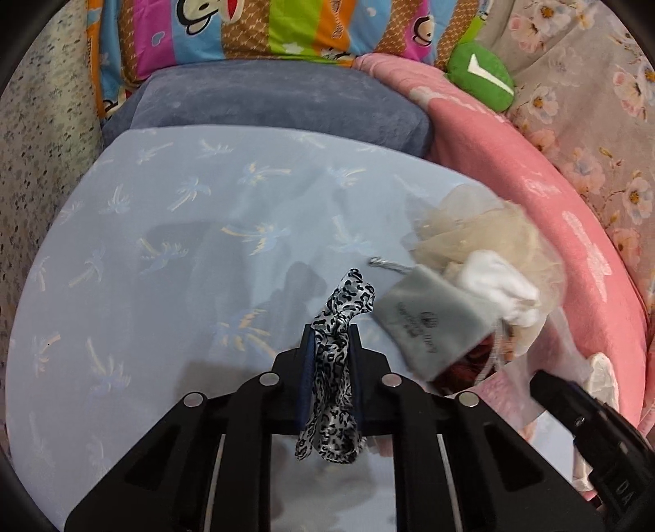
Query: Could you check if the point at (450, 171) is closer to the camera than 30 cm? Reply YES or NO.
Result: NO
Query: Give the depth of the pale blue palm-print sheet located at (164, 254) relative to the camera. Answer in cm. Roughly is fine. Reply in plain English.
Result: 17 cm from the camera.
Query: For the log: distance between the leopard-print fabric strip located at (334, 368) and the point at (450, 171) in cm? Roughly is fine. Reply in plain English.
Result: I get 39 cm.
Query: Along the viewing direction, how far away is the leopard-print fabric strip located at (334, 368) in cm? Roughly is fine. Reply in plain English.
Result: I'd estimate 11 cm.
